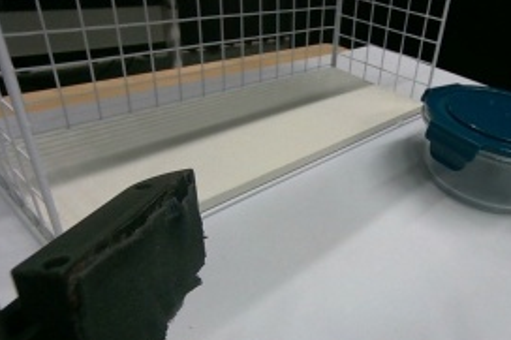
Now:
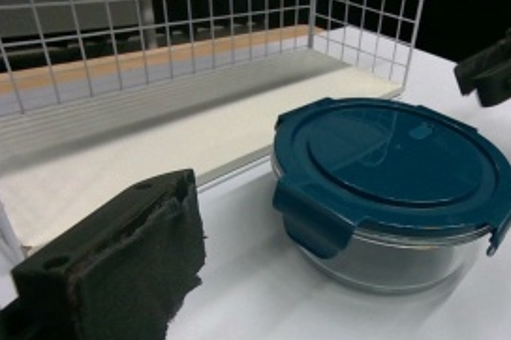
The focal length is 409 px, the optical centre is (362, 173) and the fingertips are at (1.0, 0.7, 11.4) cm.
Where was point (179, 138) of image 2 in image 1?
[211, 152]
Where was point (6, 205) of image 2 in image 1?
[59, 214]
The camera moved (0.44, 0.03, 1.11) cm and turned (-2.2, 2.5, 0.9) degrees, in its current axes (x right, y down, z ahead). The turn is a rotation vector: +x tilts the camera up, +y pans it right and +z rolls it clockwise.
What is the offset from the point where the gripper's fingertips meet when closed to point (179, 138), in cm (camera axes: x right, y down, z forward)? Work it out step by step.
Match in image 1: (211, 152)
Lens distortion: small, but there's too little parallax to triangulate reliably
Depth ≈ 32.5 cm
Right of the camera ≈ -14.7 cm
Down from the camera ≈ -2.8 cm
From the fingertips = (right, down, depth) − fingertips = (-14.7, -2.8, 32.5) − (1.0, 0.7, 11.4) = (-15.7, -3.5, 21.1) cm
Would closing now pinch that exact spot? no
